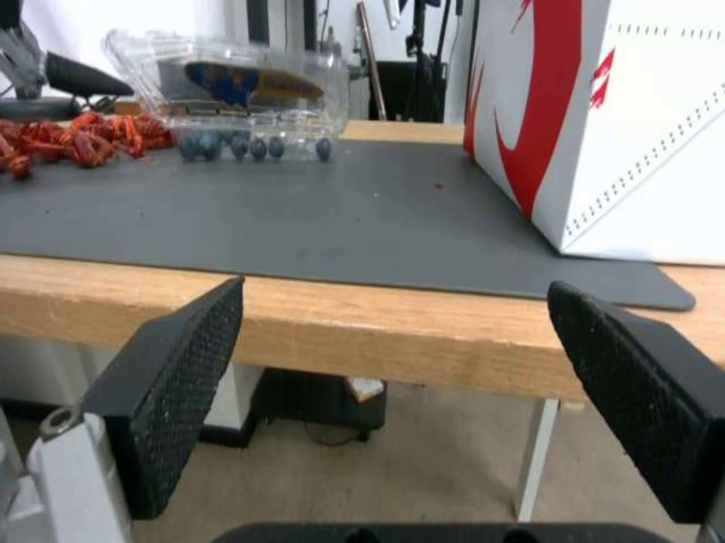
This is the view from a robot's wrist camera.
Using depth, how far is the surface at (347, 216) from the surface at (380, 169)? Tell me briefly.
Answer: 14.6 cm
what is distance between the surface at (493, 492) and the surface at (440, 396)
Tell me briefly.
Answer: Looks like 32.8 cm.
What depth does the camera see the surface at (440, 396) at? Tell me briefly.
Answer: Close to 132.5 cm.
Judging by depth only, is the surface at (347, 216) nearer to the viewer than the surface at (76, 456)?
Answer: nope
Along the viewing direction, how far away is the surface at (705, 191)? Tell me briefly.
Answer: The camera is 19.1 cm from the surface at (705, 191).
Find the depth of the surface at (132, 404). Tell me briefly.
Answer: About 6.8 cm.
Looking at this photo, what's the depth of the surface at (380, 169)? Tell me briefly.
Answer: That's 40.4 cm.
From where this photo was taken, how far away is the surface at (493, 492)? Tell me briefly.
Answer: It's roughly 104.0 cm from the lens.
